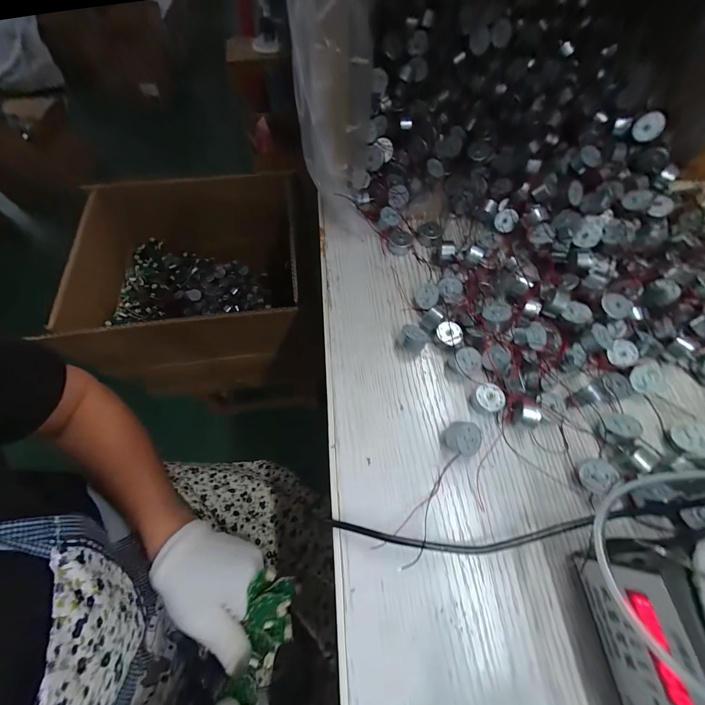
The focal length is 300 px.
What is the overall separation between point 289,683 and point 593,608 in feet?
1.056

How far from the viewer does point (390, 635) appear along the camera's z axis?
0.618 feet

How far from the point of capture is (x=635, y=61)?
1.044 ft

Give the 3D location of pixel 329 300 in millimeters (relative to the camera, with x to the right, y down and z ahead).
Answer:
(-22, -50, 296)

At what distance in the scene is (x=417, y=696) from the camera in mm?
176

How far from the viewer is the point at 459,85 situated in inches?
14.32

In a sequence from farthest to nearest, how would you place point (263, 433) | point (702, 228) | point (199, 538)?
point (263, 433)
point (702, 228)
point (199, 538)

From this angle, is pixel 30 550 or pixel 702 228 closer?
pixel 30 550

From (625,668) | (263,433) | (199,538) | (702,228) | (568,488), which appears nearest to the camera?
(625,668)

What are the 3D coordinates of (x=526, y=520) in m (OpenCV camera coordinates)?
(0.123, 0.119, 0.215)

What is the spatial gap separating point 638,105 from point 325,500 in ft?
1.826

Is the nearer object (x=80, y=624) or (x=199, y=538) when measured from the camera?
(x=80, y=624)

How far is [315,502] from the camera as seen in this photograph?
1.260 ft

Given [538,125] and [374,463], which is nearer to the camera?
[374,463]

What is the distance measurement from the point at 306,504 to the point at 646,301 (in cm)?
41.9

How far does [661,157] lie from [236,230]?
63.5 cm

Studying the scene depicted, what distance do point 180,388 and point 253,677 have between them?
433 mm

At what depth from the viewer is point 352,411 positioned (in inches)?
9.87

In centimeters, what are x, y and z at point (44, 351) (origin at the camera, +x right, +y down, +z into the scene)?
(-33.2, -0.1, 32.8)

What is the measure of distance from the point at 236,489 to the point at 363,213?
360mm

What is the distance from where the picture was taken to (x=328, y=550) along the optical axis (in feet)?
1.169

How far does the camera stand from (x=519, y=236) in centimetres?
32.4

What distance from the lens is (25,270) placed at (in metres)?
1.248
